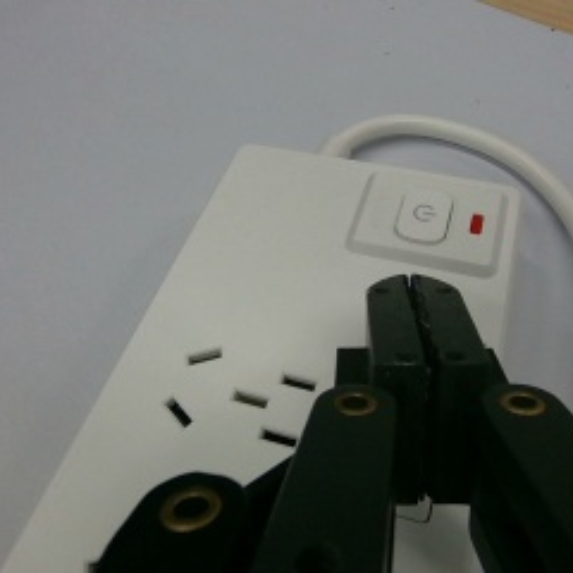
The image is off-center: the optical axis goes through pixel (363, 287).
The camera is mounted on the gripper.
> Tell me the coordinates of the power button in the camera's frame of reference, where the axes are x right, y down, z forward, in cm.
(1.7, -2.1, 13.7)
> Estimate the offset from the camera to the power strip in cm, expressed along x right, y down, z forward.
(-1.2, -1.7, 13.9)
